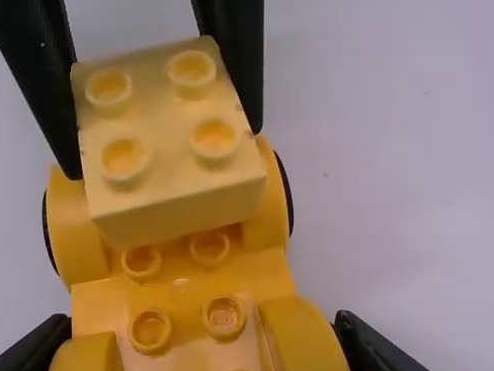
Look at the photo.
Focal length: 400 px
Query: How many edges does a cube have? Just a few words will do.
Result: Twelve edges
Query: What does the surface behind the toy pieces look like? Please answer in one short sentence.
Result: It is a plain, smooth, whitish surface.
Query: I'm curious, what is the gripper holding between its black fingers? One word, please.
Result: Block
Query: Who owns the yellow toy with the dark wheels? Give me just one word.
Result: Unknown
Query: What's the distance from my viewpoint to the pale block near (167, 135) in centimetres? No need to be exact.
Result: From where the picture was taken, the pale block near (167, 135) is about 8 cm away.
